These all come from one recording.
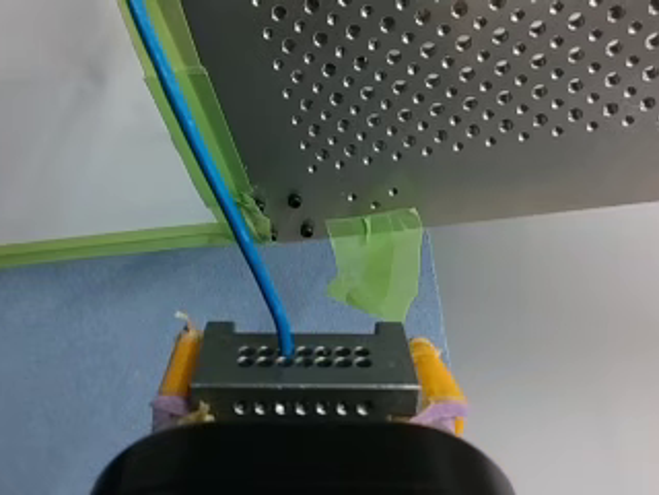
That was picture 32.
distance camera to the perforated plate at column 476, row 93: 38.9 centimeters
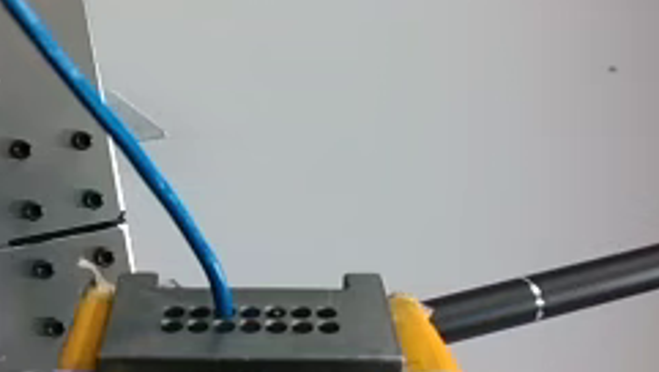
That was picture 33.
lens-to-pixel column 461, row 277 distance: 51.9 centimeters
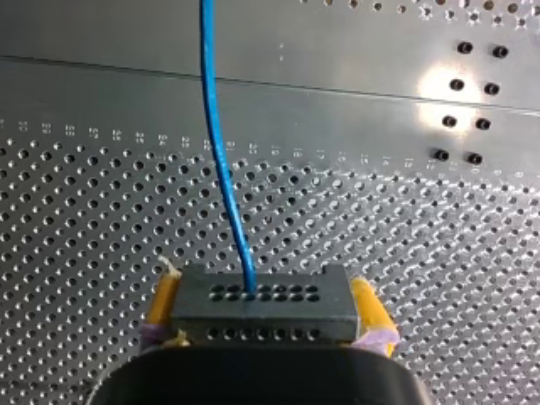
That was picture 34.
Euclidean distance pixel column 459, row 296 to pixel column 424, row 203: 10.4 centimeters
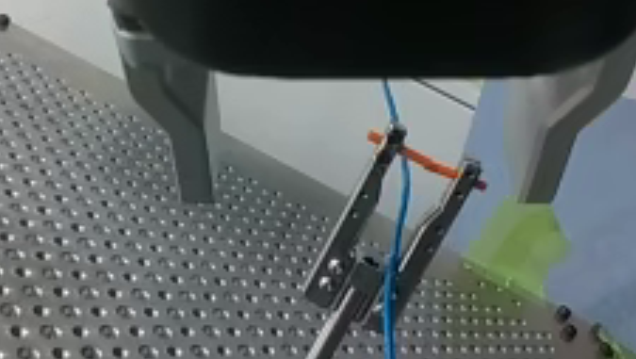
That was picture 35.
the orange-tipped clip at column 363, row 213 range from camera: 26.4 centimeters
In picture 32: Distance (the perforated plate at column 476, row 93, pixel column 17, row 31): 29.7 centimeters
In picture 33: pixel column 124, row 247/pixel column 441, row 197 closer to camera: Pixel column 124, row 247
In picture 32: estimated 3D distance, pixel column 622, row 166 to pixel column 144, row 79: 31.6 centimeters
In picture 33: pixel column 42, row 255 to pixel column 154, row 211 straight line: 7.0 centimeters
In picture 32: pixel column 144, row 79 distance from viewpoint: 40.5 centimeters
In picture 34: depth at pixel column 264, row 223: 47.0 centimeters
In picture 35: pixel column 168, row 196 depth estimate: 54.3 centimeters
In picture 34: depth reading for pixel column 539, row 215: 47.6 centimeters
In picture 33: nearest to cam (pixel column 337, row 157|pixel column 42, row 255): Pixel column 42, row 255
